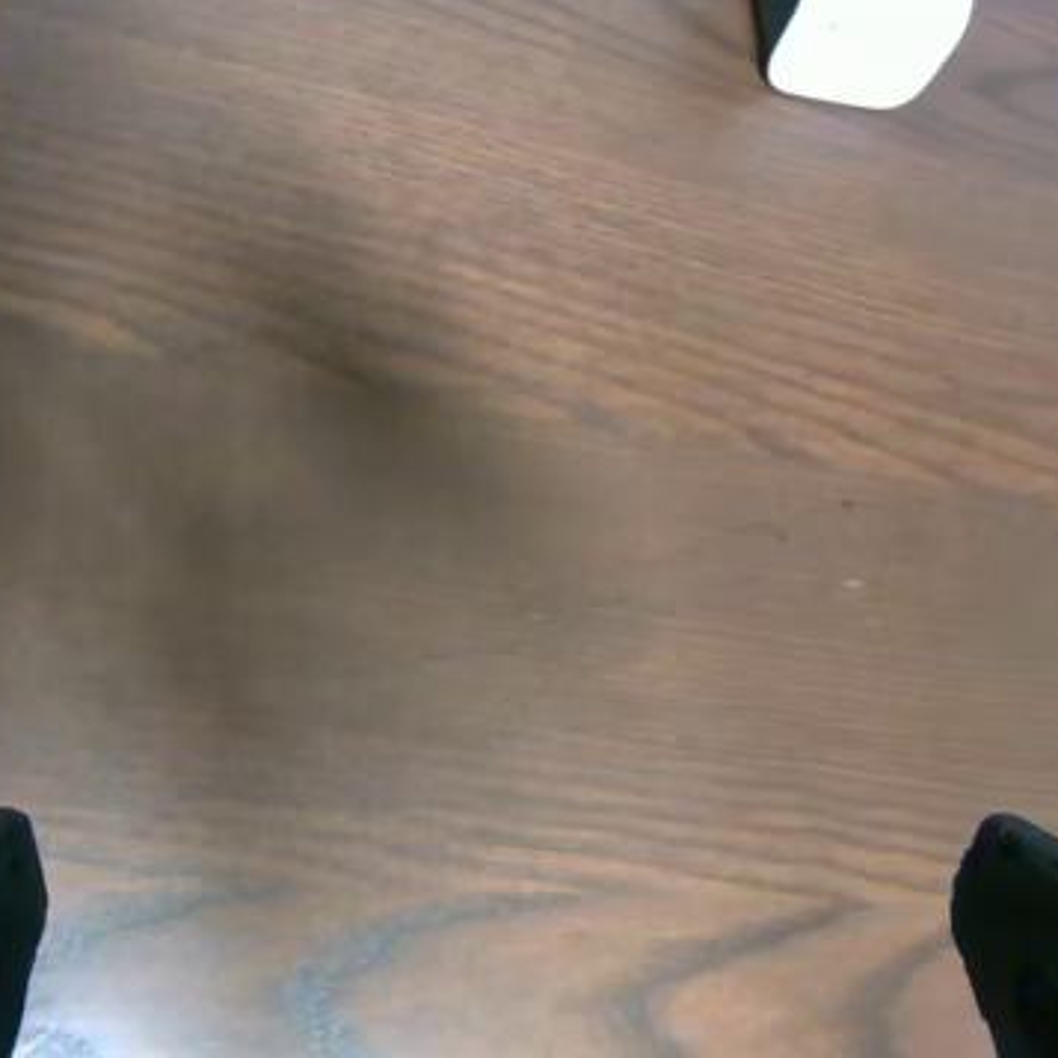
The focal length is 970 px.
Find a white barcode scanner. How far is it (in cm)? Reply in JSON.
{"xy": [857, 45], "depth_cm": 45.9}
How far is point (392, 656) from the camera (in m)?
0.347
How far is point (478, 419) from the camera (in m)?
0.384
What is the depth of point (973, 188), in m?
0.499
